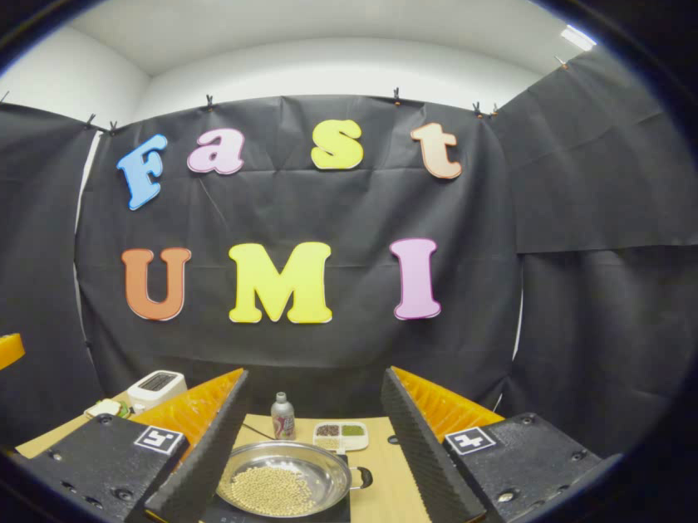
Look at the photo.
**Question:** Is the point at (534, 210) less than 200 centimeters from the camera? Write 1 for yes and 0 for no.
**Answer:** 1

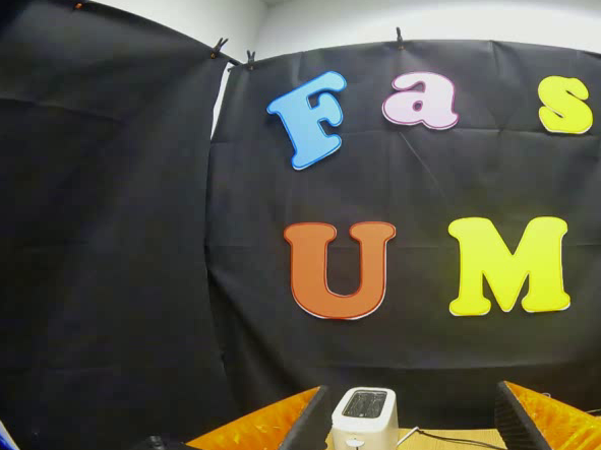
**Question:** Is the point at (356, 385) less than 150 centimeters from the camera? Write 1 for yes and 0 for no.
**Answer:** 1

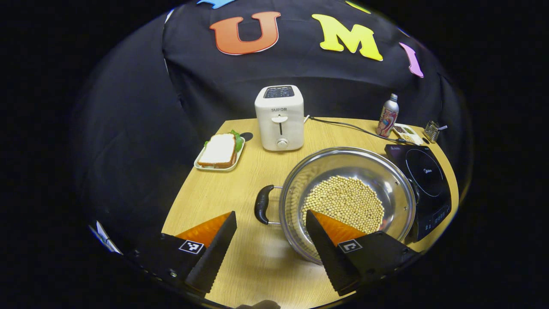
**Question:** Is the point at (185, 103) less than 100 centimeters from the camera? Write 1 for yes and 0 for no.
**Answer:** 1

